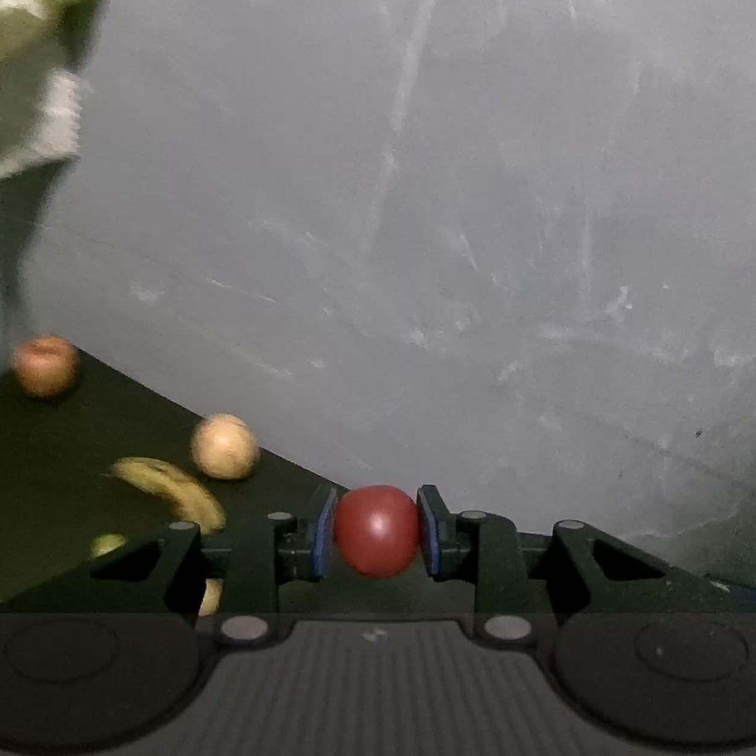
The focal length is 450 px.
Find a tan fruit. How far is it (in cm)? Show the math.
Position in the image: (225, 448)
Edges: (225, 414), (225, 479)
Size in the image = 479 - 414 = 65 px
True size ~ 5.2 cm
Depth = focal length * true size / size in the image = 450 * 5.2 / 65 = 36.0 cm
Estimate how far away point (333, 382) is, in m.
0.349
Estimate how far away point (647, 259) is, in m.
0.231
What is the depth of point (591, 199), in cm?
22.9
